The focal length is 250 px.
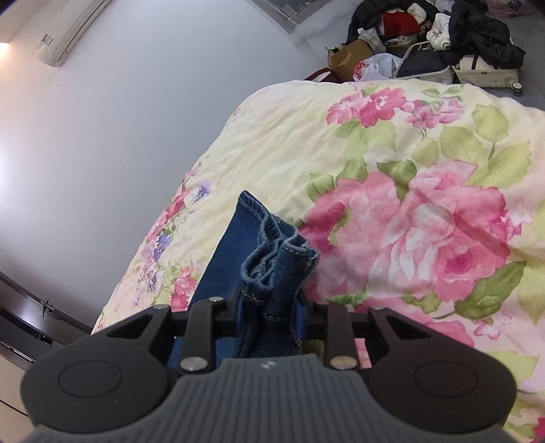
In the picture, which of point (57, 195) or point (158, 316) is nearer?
point (158, 316)

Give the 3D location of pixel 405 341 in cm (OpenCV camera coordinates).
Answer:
(3.9, 3.2, 6.1)

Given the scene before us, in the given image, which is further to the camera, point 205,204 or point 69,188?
point 69,188

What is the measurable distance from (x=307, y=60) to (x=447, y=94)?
1.907 meters

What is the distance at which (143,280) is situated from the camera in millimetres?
666

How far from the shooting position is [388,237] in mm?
205

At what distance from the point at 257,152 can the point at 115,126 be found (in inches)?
64.28

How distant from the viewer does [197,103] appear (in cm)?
161.7

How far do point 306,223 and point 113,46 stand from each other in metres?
1.992

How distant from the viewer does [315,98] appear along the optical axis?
16.01 inches

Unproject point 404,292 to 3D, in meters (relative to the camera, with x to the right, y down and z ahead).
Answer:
(0.101, 0.047, 0.169)

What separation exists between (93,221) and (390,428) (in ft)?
7.541

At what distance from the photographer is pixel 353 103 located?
29.5 centimetres

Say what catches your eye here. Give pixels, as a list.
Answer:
- air conditioner (71, 30)
- pants (272, 269)

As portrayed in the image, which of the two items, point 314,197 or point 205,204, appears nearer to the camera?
point 314,197

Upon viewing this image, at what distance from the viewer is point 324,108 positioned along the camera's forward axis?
350mm

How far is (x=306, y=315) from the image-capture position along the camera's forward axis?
0.307 ft

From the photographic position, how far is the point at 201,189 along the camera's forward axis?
65.0 cm
